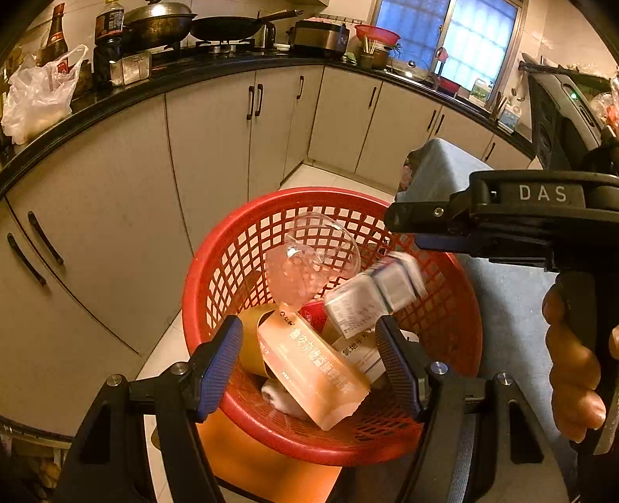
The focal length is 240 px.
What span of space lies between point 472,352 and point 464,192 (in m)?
0.113

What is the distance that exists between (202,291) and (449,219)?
0.470ft

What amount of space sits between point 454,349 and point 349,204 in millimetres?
154

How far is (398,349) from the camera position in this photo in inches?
3.32

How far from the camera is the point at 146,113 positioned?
360 millimetres

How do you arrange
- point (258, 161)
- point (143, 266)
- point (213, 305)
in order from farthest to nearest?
point (258, 161)
point (143, 266)
point (213, 305)

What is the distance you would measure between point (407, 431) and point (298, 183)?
58.77 inches

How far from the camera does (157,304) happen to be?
2.165ft

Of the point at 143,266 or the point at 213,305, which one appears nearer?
the point at 213,305

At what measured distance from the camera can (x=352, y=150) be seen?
1475 millimetres

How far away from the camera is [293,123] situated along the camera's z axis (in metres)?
1.157

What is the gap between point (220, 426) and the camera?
208mm

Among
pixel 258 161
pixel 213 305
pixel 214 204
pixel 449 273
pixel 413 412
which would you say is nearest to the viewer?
pixel 413 412

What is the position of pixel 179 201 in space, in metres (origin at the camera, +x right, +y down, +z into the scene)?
(-0.368, -0.144, 0.607)

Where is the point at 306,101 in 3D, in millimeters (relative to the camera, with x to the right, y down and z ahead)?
(-17, -827, 1155)

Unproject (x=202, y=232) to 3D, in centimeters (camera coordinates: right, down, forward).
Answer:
(-37.7, -6.9, 80.0)

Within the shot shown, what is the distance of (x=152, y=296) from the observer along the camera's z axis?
2.037ft

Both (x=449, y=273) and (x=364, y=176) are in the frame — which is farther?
(x=364, y=176)

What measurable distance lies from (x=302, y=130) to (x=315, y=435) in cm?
145.3

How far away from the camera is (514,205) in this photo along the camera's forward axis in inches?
2.54

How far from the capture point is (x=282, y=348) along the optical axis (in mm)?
186

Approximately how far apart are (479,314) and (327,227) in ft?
0.495

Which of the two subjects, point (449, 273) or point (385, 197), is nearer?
point (449, 273)
